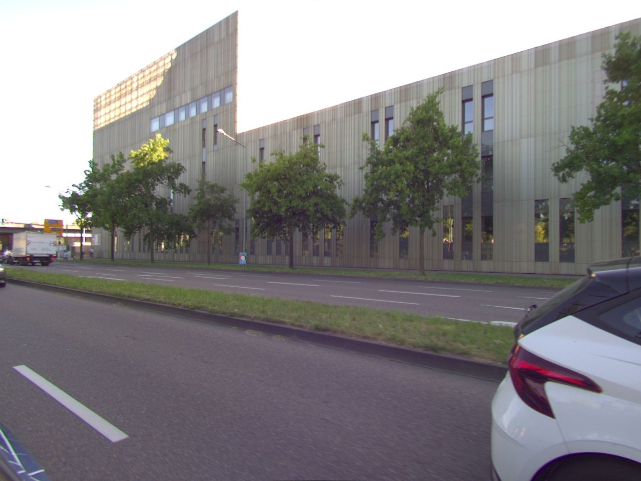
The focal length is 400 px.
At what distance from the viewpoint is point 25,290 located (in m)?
14.5

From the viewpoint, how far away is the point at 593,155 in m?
18.1

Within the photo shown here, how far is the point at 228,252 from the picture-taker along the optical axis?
43.6 metres

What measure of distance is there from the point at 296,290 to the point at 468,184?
1350cm

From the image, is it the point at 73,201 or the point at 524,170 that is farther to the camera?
the point at 73,201

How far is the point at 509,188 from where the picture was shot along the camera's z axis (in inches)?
987

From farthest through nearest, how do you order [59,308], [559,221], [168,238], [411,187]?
[168,238]
[559,221]
[411,187]
[59,308]

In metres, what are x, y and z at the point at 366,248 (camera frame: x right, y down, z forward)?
(3.71, 0.62, 31.99)

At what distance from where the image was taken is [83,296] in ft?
38.5

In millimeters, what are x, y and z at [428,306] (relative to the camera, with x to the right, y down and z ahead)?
(2687, 1603, 9941)

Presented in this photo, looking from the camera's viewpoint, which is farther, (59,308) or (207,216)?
(207,216)

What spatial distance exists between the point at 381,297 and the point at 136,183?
33.6m

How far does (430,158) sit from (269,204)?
10873 millimetres

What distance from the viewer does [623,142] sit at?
14382mm

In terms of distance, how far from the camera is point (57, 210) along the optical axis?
167ft

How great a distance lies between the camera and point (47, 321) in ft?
26.6

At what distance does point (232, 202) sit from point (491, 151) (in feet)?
70.5

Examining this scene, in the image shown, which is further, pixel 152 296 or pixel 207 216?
pixel 207 216

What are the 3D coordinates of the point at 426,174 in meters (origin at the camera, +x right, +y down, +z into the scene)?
(5.55, -3.34, 20.80)

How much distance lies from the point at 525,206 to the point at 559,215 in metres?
1.96

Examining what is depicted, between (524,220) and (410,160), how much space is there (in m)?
9.20

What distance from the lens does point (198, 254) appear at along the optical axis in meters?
47.5

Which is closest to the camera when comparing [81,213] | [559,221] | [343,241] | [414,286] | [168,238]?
[414,286]
